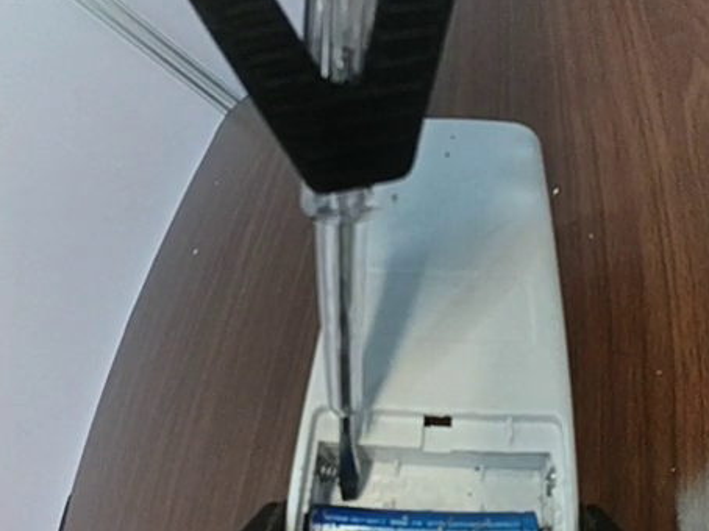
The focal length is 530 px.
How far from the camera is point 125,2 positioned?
717mm

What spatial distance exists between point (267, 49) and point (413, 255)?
0.222ft

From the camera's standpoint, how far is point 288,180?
0.42m

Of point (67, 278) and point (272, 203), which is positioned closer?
point (272, 203)

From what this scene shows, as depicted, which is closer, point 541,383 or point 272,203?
point 541,383

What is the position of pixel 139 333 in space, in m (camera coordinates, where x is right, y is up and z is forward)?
(-0.231, -0.072, 0.531)

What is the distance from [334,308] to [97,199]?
0.67 m

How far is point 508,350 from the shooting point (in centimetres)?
10.1

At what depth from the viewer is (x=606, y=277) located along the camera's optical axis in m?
0.16

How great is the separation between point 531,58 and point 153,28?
70.2 centimetres

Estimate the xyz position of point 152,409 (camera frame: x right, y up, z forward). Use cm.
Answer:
(-16.7, -11.6, 39.9)

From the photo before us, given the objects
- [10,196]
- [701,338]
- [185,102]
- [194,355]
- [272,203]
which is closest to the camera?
[701,338]

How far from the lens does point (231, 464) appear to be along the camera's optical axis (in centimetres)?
26.9

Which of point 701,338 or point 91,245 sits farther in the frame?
point 91,245

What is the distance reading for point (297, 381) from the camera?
0.26 m

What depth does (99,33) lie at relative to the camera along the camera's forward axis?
2.314 ft

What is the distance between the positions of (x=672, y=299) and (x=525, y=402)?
76mm

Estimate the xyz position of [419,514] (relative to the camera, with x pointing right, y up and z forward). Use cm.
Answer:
(1.1, -4.5, 8.8)

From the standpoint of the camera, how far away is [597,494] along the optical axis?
124mm

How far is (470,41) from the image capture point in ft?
1.04

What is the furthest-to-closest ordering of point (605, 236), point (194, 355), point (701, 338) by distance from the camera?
point (194, 355) → point (605, 236) → point (701, 338)

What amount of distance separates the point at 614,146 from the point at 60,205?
2.116 feet

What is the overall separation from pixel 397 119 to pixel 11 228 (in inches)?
25.68
